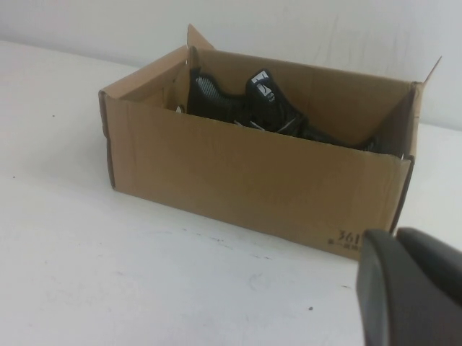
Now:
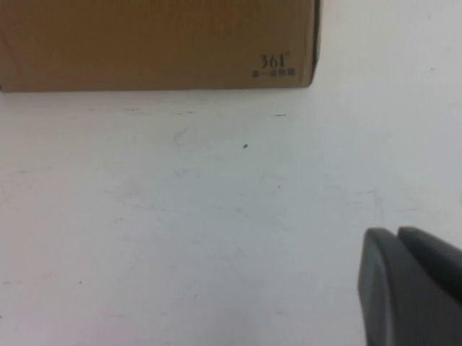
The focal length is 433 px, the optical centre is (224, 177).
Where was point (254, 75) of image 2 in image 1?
[329, 242]
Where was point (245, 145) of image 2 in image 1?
[310, 308]
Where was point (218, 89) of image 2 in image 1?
[294, 242]
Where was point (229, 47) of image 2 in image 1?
[314, 215]
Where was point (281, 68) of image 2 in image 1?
[355, 244]
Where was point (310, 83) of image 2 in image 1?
hidden
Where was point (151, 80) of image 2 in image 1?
[240, 218]
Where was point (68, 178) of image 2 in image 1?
[155, 291]
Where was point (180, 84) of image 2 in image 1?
[262, 228]
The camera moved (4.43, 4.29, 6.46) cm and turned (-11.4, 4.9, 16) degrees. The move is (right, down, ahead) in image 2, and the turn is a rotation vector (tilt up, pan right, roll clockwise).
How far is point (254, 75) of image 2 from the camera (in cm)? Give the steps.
Same point in image 1: (329, 242)
Lens distortion: small
Corrected for the turn = (329, 242) rotated by (11.4, -4.9, -16) degrees = (292, 130)
Shift in y = 130 - 75 = 55 px
Pixels from centre = 130 - 177 = -47 px
Depth = (focal length * move down - pixels from centre * move ahead) / shift = (433 * 4.29 - (-47) * 6.46) / 55 = (1857.57 - (-303.62)) / 55 = 2161.19 / 55 = 39.3 cm
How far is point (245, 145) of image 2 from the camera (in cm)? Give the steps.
Same point in image 1: (310, 308)
Lens distortion: small
Corrected for the turn = (310, 308) rotated by (11.4, -4.9, -16) degrees = (290, 196)
Shift in y = 196 - 145 = 51 px
Pixels from centre = 196 - 177 = 19 px
Depth = (focal length * move down - pixels from centre * move ahead) / shift = (433 * 4.29 - 19 * 6.46) / 51 = (1857.57 - 122.74) / 51 = 1734.83 / 51 = 34.0 cm
